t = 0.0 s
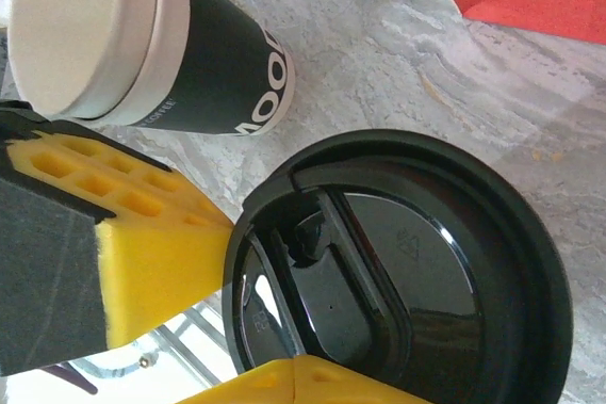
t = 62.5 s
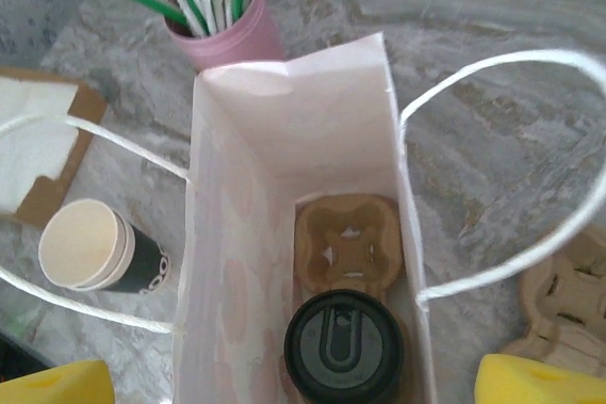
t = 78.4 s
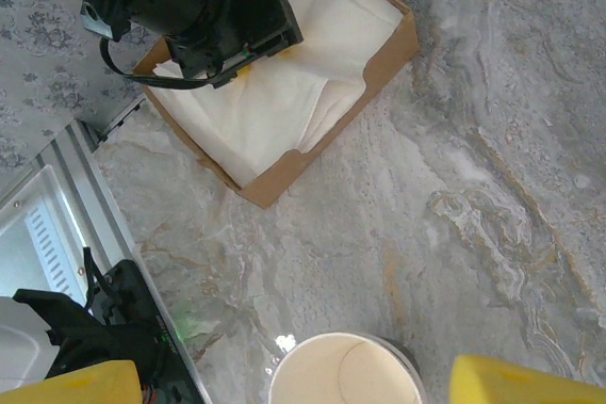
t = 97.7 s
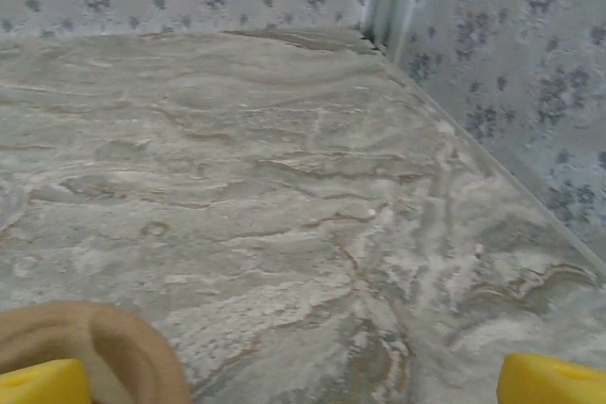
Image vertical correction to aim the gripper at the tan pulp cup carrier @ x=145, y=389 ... down
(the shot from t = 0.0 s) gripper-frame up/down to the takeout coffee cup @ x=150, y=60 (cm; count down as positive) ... -6
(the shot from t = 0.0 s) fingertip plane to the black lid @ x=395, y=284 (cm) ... 1
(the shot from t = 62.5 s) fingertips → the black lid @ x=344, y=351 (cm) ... 22
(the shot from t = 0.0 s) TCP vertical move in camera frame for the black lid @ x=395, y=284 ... up
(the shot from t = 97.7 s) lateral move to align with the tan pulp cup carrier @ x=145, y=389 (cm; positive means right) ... -4
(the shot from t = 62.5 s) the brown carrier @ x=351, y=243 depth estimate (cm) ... 45
